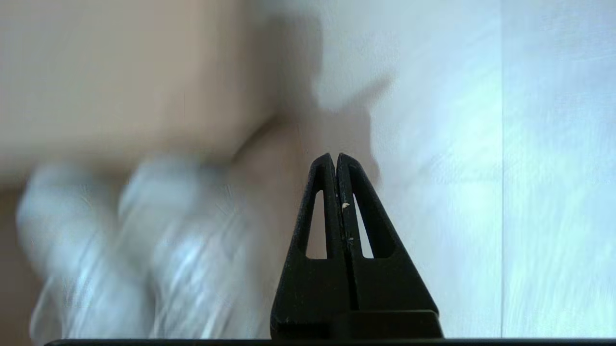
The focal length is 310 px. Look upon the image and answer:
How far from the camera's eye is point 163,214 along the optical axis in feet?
0.775

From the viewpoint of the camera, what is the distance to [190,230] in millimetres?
236

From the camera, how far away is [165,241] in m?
0.237

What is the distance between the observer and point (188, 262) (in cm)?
23.5

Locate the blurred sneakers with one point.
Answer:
(144,230)

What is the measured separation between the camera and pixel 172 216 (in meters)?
0.236

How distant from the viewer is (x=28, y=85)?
0.213m

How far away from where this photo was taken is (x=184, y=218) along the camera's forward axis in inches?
9.28
